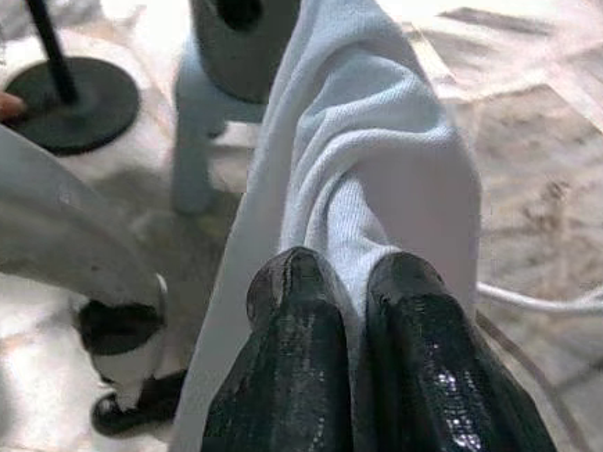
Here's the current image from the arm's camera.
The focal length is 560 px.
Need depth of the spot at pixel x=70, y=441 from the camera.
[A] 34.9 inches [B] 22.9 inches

A

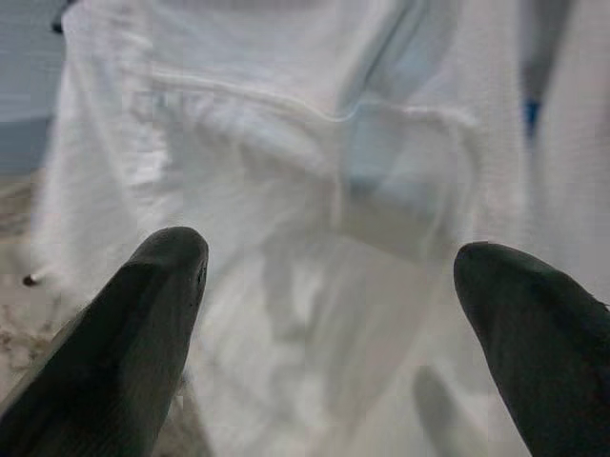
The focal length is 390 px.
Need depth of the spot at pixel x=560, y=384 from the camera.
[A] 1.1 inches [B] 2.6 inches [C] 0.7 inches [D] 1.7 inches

B

